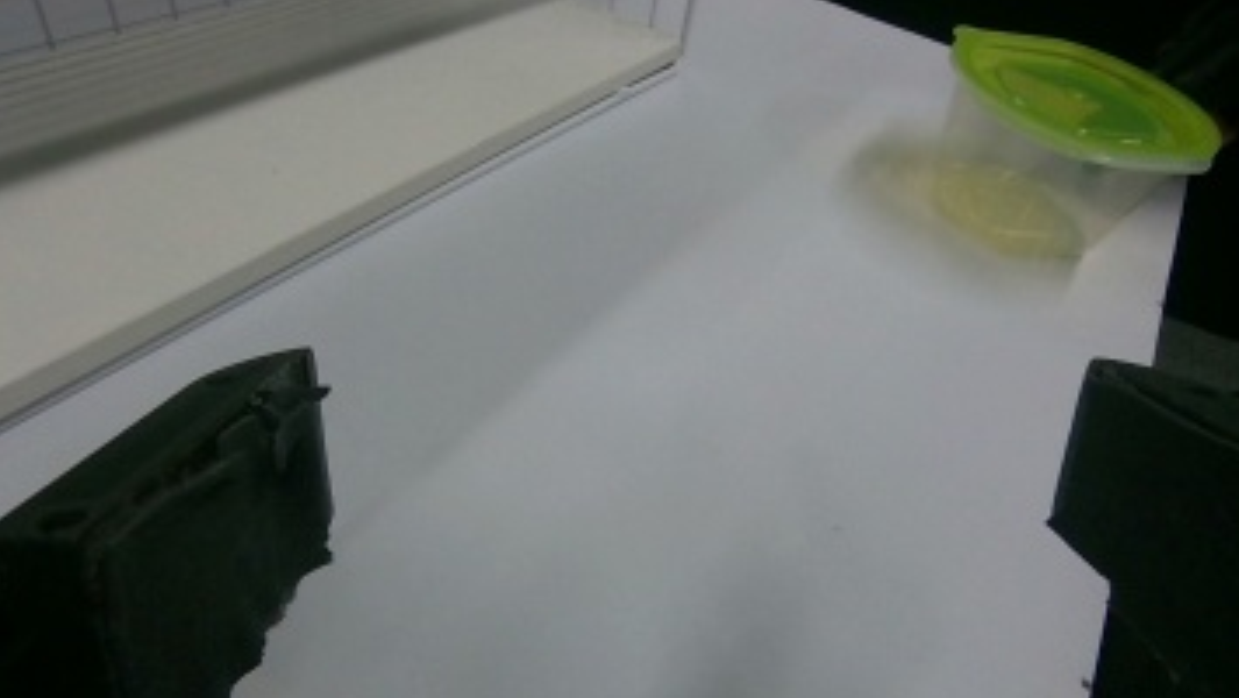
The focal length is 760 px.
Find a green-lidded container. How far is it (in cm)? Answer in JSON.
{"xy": [1069, 134], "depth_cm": 28.0}
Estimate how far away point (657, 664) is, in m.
0.173
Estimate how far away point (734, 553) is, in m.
0.197
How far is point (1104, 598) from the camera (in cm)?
20.3
